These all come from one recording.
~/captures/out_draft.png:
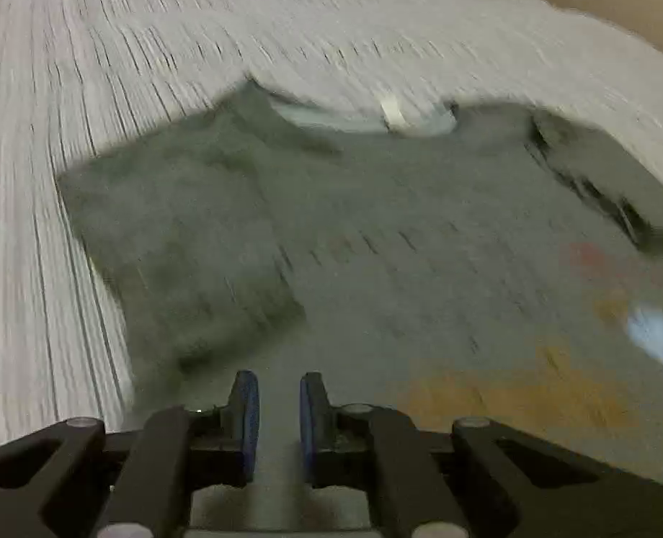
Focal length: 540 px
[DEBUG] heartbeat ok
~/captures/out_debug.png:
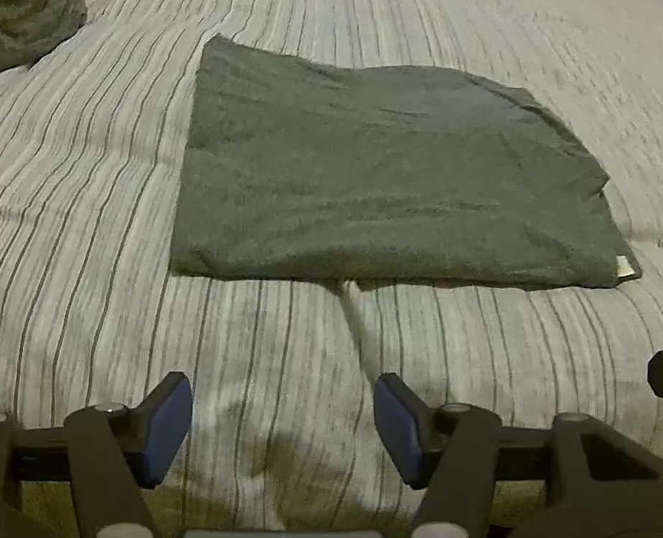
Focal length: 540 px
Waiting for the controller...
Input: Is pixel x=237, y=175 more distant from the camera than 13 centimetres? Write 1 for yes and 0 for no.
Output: 1
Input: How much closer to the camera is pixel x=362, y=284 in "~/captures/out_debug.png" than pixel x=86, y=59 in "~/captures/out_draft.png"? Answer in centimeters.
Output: 17.7 centimetres.
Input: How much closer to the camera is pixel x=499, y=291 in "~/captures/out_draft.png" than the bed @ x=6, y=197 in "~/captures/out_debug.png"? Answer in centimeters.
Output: 4.2 centimetres.
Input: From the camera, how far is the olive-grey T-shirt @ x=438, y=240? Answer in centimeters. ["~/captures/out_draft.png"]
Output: ~28.9 centimetres.
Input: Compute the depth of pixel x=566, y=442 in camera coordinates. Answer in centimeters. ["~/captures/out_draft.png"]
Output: ~17.9 centimetres.
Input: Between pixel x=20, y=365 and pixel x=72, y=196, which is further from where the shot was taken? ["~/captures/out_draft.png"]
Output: Pixel x=72, y=196.
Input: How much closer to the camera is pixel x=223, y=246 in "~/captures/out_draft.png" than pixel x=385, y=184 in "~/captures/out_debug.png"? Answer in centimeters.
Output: 8.1 centimetres.
